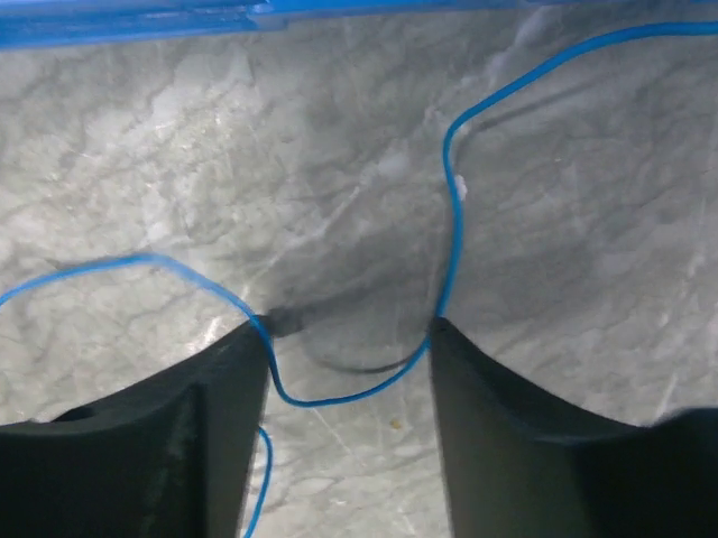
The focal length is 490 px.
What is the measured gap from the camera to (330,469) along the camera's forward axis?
0.177 meters

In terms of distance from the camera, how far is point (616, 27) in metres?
0.119

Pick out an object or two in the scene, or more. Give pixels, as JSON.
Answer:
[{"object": "single blue cable", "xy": [454, 213]}]

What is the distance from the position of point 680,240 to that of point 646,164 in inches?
1.06

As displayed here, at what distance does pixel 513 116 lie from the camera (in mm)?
128

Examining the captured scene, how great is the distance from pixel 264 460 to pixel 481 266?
10.4cm

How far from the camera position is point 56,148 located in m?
0.133

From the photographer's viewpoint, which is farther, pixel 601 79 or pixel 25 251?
pixel 25 251

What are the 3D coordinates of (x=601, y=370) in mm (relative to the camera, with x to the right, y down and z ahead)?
(80, 33, 159)

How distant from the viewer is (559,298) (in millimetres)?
149

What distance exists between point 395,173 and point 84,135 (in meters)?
0.085

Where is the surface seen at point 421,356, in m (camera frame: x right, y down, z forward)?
(0.020, 0.028, 0.158)

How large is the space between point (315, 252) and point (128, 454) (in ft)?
0.288

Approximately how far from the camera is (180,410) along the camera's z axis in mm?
79

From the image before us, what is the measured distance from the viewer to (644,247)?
142 millimetres

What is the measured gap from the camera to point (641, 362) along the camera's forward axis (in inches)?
6.20

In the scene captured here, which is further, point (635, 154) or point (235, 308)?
point (235, 308)

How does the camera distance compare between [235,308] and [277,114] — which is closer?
[277,114]
